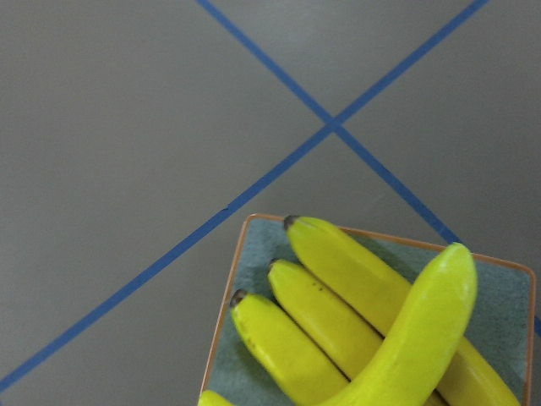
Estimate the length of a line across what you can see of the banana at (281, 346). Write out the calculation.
Actual size ≈ 3.8 cm
Opposite edges: (262, 364), (301, 330)
Size in pixels = √((301 − 262)² + (364 − 330)²) = 52 px
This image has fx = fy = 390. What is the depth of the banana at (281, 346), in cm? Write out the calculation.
Distance from the camera = focal length × actual size / size in pixels = 390 × 3.8 / 52 = 28.5 cm
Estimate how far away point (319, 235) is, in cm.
30.6
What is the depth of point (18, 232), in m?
0.386
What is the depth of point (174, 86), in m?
0.410
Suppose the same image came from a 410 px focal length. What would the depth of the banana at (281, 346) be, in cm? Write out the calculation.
Distance from the camera = focal length × actual size / size in pixels = 410 × 3.8 / 52 = 30.0 cm
